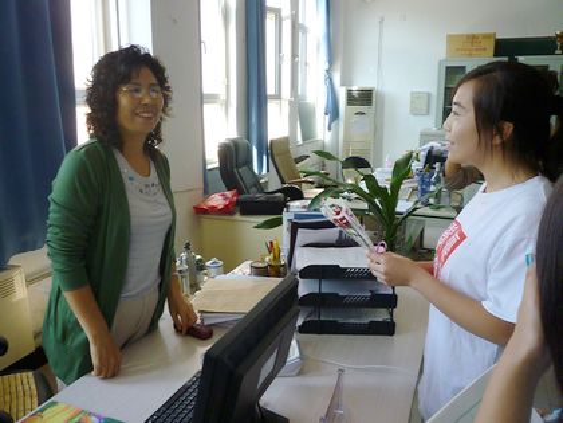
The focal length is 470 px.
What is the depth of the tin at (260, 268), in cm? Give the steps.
Edge pixels: (249, 268), (268, 268)
True size ≈ 8.5 cm
Apparent size = 268 − 249 = 19 px
Distance = focal length × true size ÷ apparent size = 470 × 8.5 ÷ 19 = 210.3 cm
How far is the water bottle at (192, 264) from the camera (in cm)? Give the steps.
Edge pixels: (187, 241), (195, 293)
True size ≈ 22.4 cm
Apparent size = √((195 − 187)² + (293 − 241)²) = 53 px
Distance = focal length × true size ÷ apparent size = 470 × 22.4 ÷ 53 = 198.6 cm
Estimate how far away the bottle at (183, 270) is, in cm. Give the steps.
Edge pixels: (181, 252), (186, 295)
True size ≈ 17.8 cm
Apparent size = √((186 − 181)² + (295 − 252)²) = 43 px
Distance = focal length × true size ÷ apparent size = 470 × 17.8 ÷ 43 = 194.6 cm
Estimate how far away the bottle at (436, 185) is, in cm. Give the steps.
Edge pixels: (437, 162), (434, 207)
True size ≈ 34.0 cm
Apparent size = √((437 − 434)² + (207 − 162)²) = 45 px
Distance = focal length × true size ÷ apparent size = 470 × 34.0 ÷ 45 = 355.1 cm
